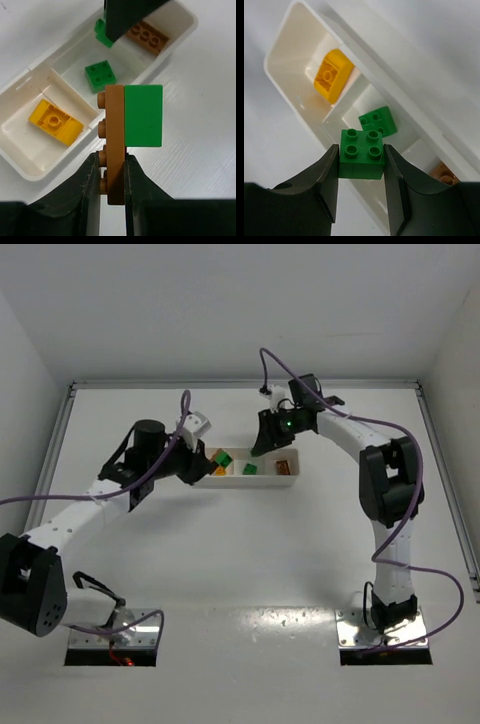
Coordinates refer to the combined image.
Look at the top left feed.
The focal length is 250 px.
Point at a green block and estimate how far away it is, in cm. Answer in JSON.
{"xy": [143, 116], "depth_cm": 12.2}
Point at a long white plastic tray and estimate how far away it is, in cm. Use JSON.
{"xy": [8, 131], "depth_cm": 30.4}
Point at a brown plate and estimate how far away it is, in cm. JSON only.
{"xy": [114, 122], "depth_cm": 12.3}
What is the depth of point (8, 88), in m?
0.262
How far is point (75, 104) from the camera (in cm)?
32.0
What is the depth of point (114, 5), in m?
0.220
